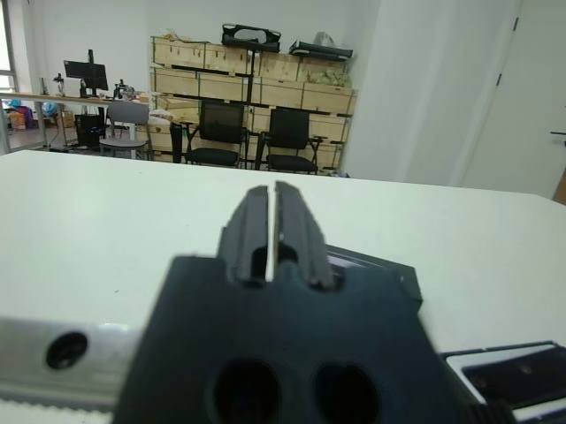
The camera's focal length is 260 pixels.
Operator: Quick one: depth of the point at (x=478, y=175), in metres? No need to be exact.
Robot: 2.4 m.
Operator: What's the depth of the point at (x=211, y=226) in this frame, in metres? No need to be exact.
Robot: 0.3 m.
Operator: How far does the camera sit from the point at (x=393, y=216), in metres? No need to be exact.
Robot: 0.4 m.
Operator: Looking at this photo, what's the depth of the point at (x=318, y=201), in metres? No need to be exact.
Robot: 0.5 m.
